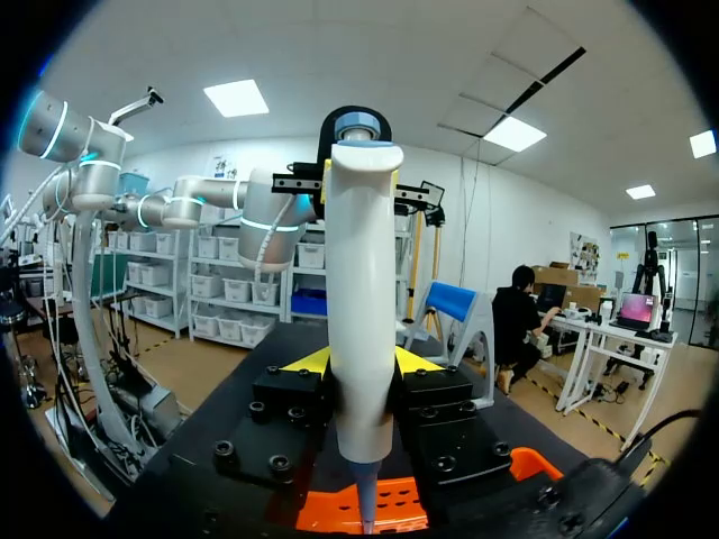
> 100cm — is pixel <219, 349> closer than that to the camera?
No.
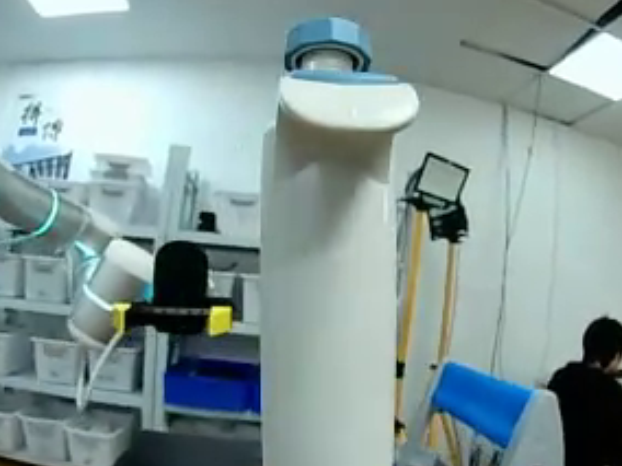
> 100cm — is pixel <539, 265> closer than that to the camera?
No.
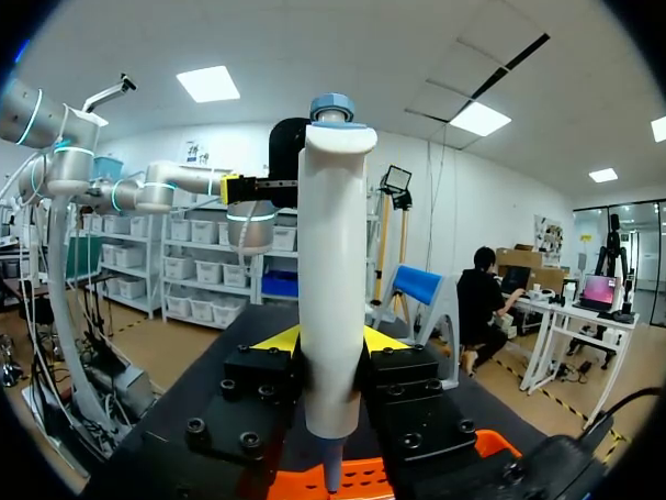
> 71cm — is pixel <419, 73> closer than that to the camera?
No.
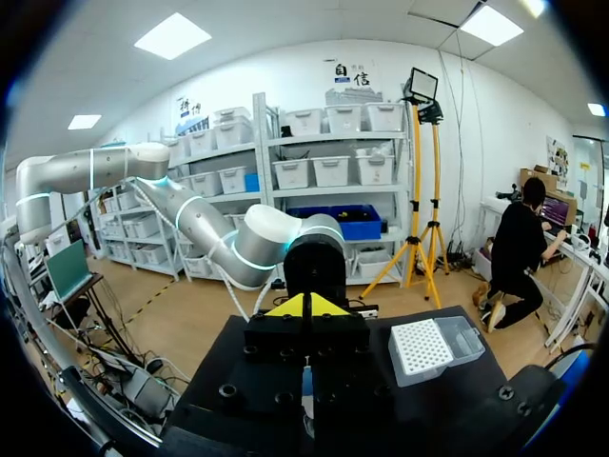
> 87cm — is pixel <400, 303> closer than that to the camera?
No.
